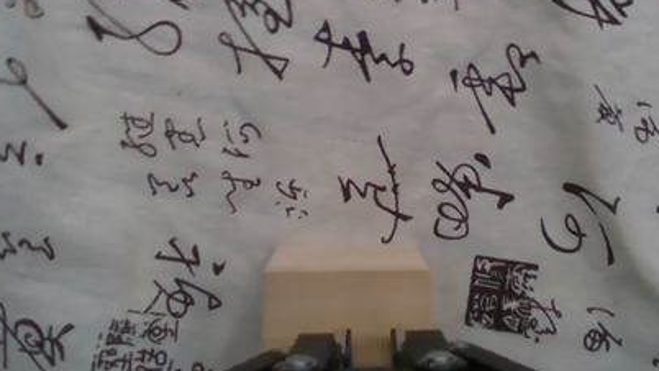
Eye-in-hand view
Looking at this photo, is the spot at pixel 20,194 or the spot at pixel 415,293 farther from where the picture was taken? the spot at pixel 20,194
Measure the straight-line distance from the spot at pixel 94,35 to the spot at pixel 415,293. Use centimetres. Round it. 17 cm
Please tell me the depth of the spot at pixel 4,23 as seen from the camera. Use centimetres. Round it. 32 cm
